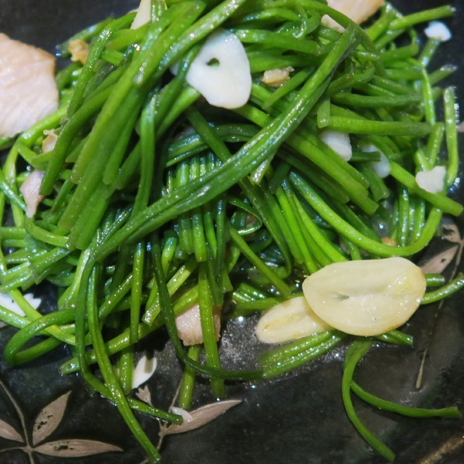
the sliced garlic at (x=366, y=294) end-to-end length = 30 mm
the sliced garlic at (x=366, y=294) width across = 19 mm
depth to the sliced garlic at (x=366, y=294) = 182 mm
